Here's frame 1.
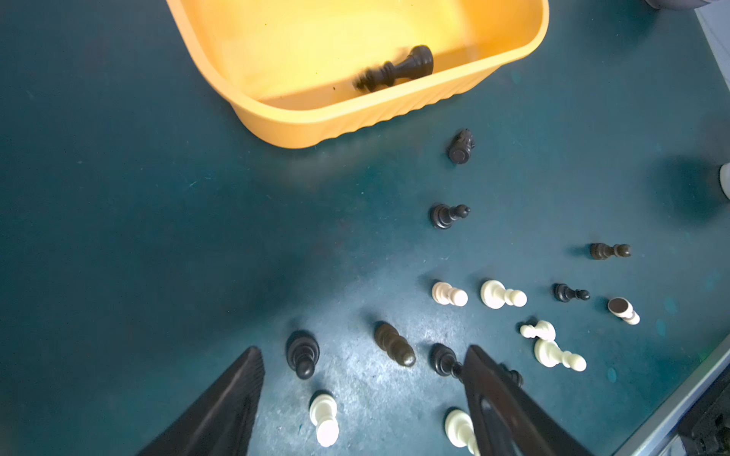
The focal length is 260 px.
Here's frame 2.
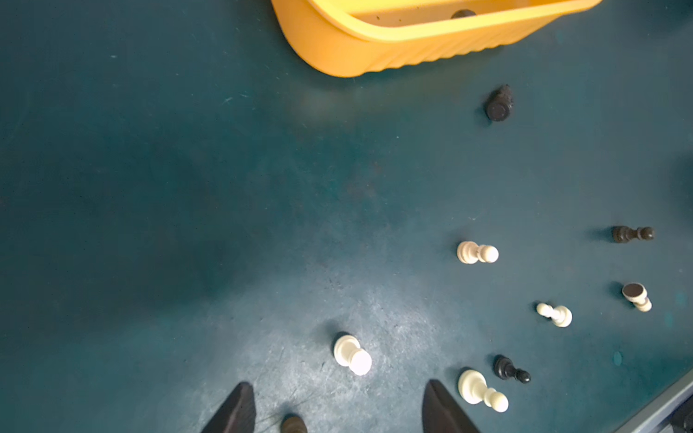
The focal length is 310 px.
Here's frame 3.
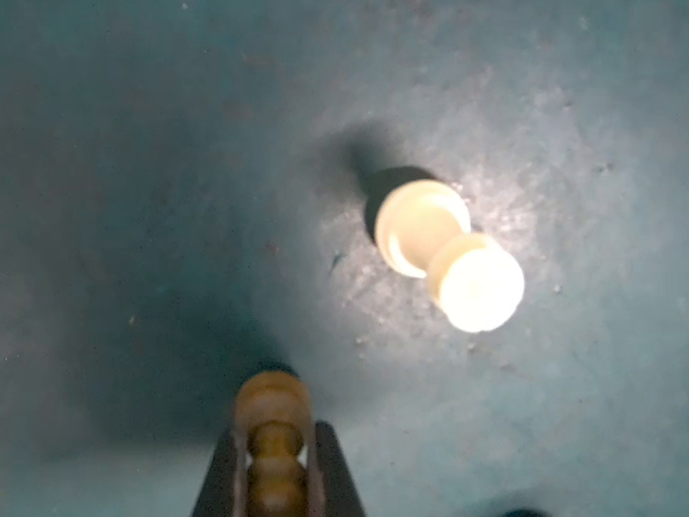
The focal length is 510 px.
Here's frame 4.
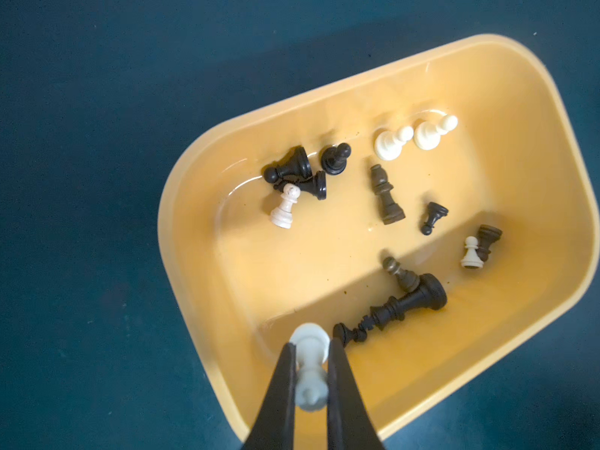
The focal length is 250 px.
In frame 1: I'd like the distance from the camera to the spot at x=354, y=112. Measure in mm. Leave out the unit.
132
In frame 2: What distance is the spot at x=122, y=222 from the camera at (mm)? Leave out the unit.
160
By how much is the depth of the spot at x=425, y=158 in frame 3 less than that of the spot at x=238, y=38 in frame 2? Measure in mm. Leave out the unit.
97
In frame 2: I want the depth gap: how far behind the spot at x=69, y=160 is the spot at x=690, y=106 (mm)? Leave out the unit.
206
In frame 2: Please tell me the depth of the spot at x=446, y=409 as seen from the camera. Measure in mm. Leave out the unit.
80
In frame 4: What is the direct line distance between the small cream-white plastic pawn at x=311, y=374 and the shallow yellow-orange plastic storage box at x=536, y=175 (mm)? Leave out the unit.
194
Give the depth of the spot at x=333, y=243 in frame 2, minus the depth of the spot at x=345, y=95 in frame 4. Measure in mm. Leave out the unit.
66
